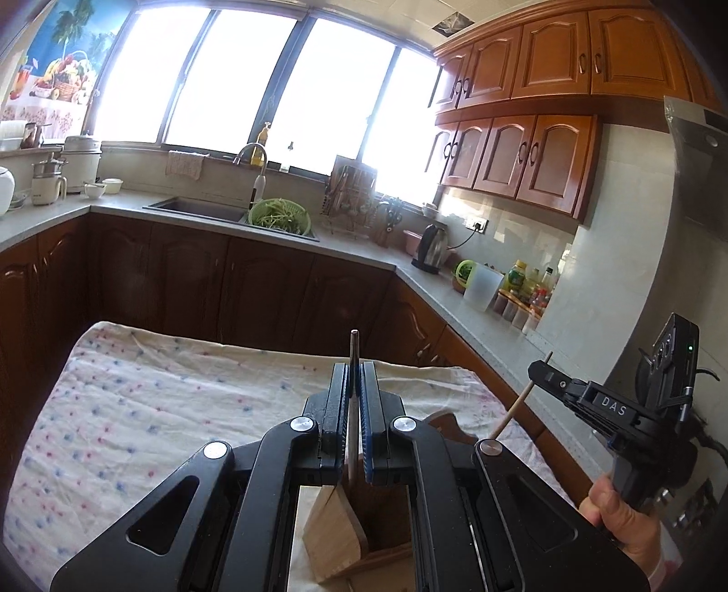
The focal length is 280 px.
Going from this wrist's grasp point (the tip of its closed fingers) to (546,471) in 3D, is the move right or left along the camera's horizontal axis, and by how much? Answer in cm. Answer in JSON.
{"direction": "right", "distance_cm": 36.3}

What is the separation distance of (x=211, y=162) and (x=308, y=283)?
3.084ft

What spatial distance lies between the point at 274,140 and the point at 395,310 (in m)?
1.225

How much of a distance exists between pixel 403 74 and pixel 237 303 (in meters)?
1.862

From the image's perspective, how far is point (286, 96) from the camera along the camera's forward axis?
4.670ft

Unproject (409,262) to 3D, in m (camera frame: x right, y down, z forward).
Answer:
(0.300, -0.183, 1.390)

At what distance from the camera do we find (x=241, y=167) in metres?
1.372

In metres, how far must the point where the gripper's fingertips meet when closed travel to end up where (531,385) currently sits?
0.179

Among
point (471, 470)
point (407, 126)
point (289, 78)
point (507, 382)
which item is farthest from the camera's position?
point (407, 126)

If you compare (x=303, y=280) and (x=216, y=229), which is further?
(x=303, y=280)

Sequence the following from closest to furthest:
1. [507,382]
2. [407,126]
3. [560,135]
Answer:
[507,382]
[560,135]
[407,126]

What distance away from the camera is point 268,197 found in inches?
58.11

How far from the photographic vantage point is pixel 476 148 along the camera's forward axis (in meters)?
1.198

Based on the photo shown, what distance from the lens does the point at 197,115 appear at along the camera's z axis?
132.5cm

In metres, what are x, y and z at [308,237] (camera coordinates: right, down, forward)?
(-0.184, -0.270, 1.218)

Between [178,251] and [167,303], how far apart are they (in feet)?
0.833

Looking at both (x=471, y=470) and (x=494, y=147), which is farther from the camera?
(x=494, y=147)

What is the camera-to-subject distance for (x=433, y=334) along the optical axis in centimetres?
90.9

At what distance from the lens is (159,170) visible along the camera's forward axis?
48.70 inches

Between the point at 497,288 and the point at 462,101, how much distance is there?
1.007 meters

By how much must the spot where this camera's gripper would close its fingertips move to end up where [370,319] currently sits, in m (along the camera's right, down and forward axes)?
(0.095, 0.063, 1.209)

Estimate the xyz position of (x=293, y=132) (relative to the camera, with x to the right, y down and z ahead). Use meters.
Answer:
(-0.357, -1.051, 1.529)

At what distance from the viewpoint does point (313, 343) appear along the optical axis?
1.329 m

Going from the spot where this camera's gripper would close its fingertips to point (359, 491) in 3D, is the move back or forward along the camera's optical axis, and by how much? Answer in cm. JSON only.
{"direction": "forward", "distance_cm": 3.8}

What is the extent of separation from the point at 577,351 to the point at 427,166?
4.658ft

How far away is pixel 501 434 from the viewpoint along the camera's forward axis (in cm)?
43.3
